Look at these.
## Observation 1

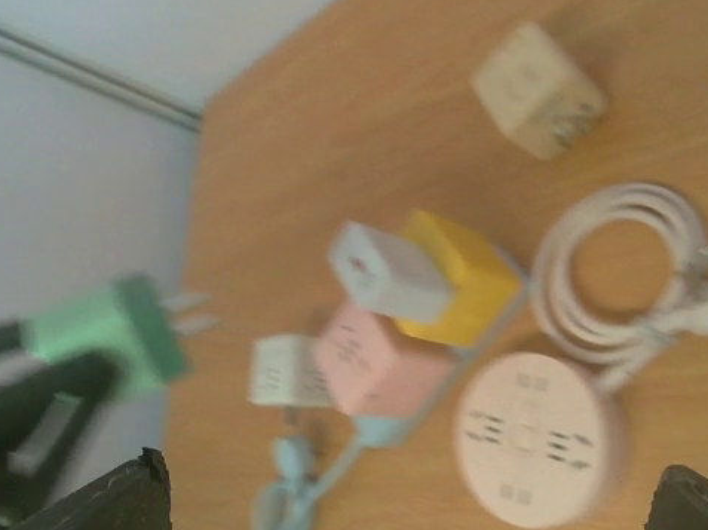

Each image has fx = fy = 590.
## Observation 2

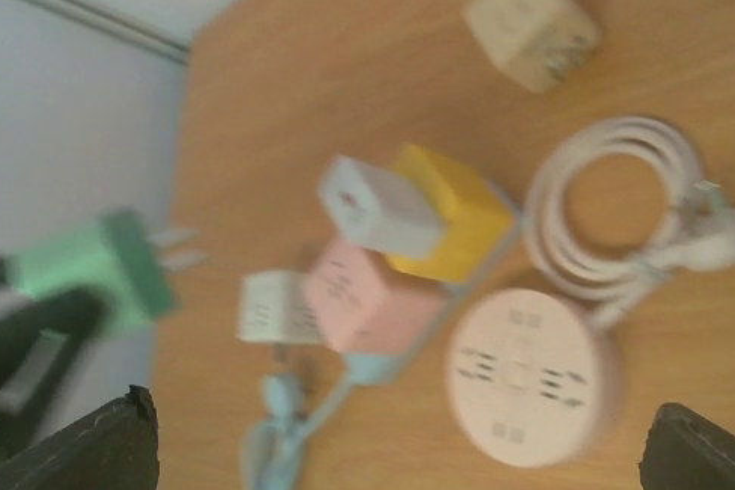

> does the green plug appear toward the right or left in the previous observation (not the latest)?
left
